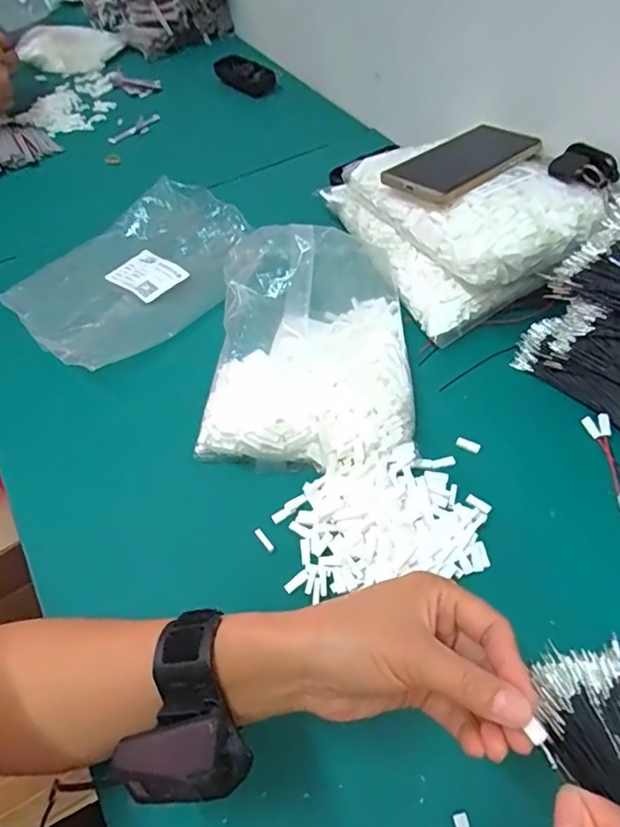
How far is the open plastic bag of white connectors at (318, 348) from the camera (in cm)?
48.1
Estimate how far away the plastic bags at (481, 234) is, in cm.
56.2
